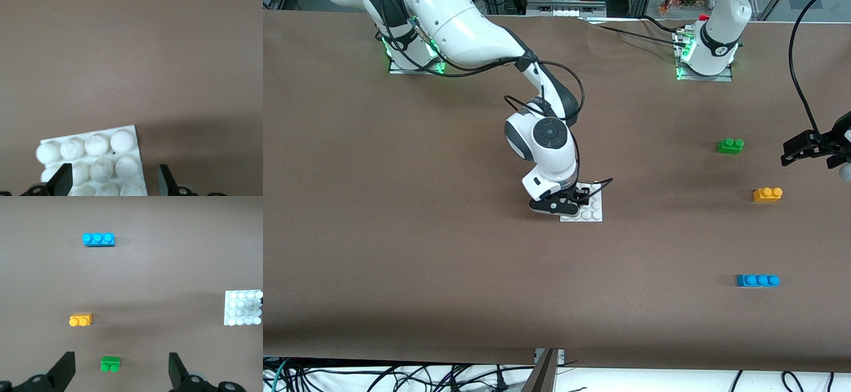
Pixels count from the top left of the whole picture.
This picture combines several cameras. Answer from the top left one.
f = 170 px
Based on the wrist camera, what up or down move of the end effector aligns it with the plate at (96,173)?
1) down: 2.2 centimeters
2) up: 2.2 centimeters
1
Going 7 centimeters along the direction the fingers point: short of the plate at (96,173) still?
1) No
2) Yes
1
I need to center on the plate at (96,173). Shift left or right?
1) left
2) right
1
